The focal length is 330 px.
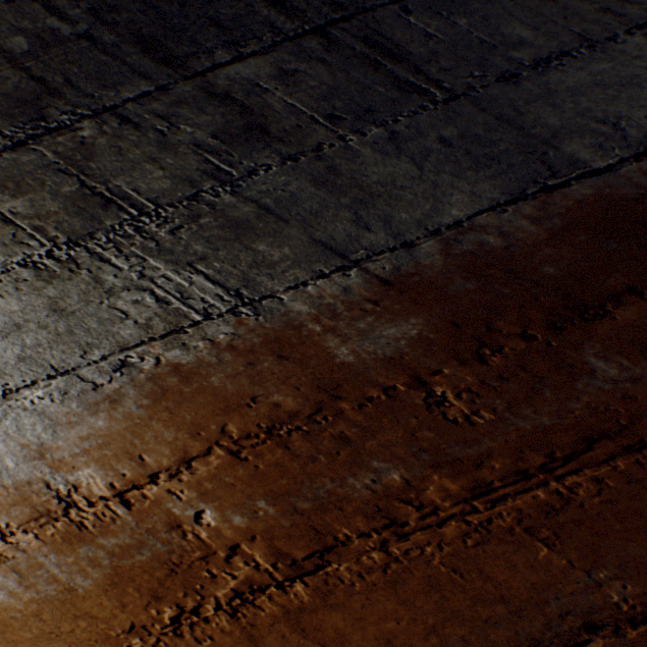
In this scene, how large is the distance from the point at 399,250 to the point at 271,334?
326 mm

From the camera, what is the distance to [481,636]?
60 centimetres

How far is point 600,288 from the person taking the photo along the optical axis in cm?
66

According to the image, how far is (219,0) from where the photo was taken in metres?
0.74

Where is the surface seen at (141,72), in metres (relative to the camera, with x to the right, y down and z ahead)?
(-0.42, -0.58, 0.75)

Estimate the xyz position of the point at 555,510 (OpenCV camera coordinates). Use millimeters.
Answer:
(440, 355, 615)

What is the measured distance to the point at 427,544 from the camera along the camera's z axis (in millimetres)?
620

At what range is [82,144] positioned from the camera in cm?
76

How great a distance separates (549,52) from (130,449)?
1255mm

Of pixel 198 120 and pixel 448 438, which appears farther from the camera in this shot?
pixel 198 120

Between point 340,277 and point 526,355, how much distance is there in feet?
1.33

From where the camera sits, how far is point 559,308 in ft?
2.16

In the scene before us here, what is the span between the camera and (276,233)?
2.35ft

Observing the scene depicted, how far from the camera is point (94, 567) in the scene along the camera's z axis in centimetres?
65

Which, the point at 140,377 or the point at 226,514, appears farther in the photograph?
the point at 140,377

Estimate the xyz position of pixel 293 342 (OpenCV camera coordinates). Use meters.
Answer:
(-0.06, 0.04, 0.68)

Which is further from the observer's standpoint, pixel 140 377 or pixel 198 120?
pixel 198 120

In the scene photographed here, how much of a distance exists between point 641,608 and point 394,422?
539 mm

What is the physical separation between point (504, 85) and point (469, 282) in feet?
1.51

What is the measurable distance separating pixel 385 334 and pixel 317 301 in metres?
0.16

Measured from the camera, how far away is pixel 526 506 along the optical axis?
62cm
